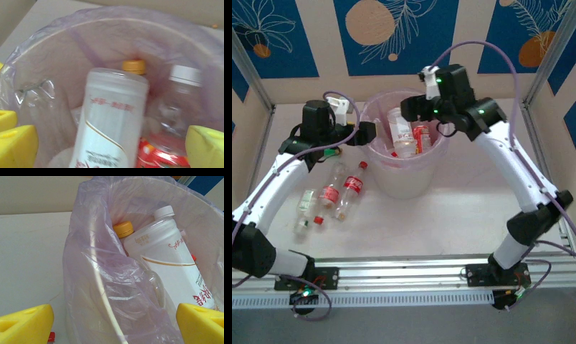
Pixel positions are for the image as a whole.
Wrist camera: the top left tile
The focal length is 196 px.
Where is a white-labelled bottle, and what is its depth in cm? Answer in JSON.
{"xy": [110, 120], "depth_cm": 18.4}
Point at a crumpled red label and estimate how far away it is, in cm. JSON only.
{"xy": [162, 167], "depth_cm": 18.1}
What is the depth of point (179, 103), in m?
0.201
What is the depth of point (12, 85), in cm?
21.5
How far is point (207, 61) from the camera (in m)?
0.166
